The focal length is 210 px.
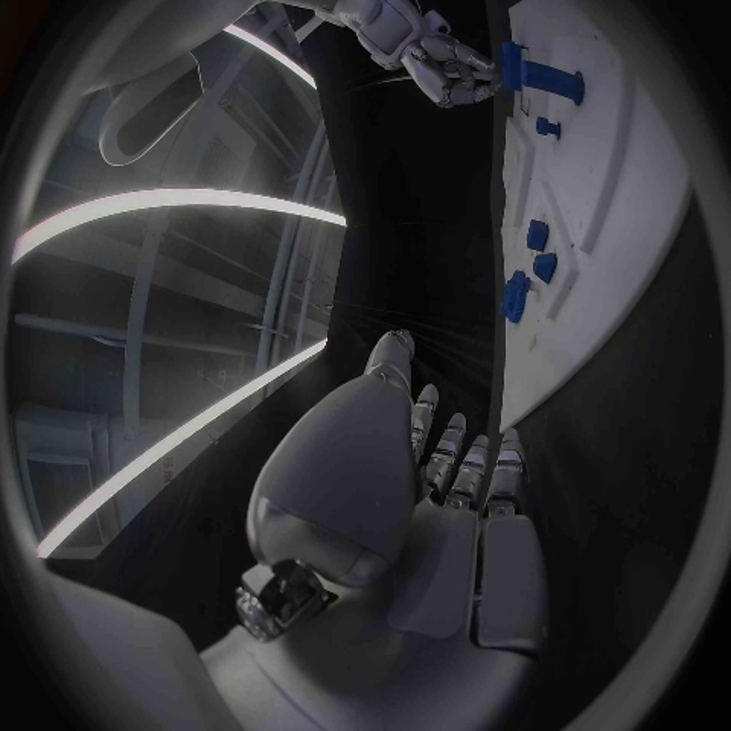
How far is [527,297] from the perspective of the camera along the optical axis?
0.187 metres

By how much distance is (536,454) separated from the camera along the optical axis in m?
0.133

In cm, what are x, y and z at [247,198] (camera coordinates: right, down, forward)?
(-90.1, -100.4, 120.9)

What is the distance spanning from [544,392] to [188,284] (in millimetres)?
2670

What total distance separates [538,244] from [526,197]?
4.22 inches

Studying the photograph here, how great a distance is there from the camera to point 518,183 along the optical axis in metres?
0.174

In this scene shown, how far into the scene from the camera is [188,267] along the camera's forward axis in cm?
160.2

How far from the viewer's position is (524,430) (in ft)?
0.554

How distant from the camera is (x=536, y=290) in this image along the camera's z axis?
15.5 cm

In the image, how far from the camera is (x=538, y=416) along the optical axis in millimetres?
145

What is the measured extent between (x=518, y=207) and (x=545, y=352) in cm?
16.6

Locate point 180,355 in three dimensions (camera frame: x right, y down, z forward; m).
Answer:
(-2.177, -0.102, 1.833)

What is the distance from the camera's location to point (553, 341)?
124 mm

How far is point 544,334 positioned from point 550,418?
0.059m

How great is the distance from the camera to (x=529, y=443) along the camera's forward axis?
0.153 metres

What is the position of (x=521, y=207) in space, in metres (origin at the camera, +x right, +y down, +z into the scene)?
(0.192, -0.159, 0.190)
